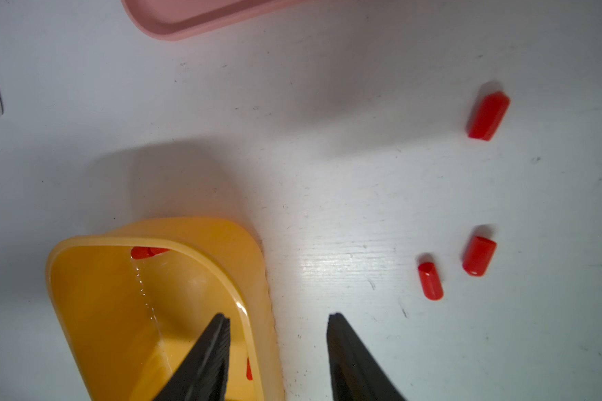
The pink tray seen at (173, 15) is located 19.1 centimetres from the end effector's fingertips.
